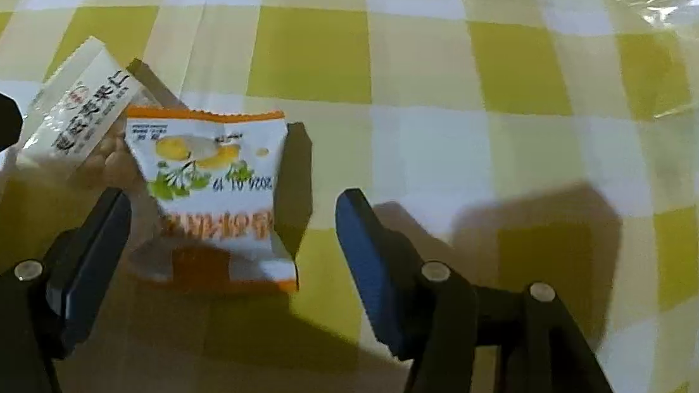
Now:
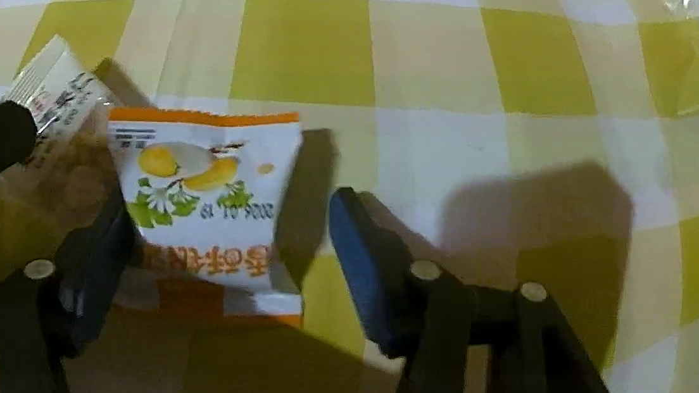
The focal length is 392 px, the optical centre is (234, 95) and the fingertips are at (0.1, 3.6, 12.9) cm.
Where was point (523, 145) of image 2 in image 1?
[504, 141]
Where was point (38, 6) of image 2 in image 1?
[66, 10]
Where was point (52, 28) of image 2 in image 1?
[84, 30]
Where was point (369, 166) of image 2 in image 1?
[364, 156]
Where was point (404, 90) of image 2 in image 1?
[397, 91]
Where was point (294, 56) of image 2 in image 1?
[301, 60]
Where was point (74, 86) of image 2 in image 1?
[112, 81]
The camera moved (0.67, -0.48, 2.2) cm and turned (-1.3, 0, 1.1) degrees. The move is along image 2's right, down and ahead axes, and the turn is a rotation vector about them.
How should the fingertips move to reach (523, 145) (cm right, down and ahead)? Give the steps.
Same point in image 1: (504, 141)
Lens distortion: too large to triangulate
Depth by eye ≈ 11.9 cm
Right of the camera ≈ 11.1 cm
Down from the camera ≈ 1.9 cm
From the fingertips = (right, down, depth) − fingertips = (11.1, 1.9, 11.9) − (0.1, 3.6, 12.9) = (11.0, -1.7, -1.0) cm
Would closing now pinch that exact spot? no
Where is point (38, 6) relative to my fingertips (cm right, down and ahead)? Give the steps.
Same point in image 1: (66, 10)
Lens distortion: too large to triangulate
Depth by eye ≈ 19.8 cm
Right of the camera ≈ -11.1 cm
Down from the camera ≈ -5.0 cm
From the fingertips = (right, down, depth) − fingertips = (-11.1, -5.0, 19.8) − (0.1, 3.6, 12.9) = (-11.2, -8.6, 6.9) cm
Would closing now pinch that exact spot? no
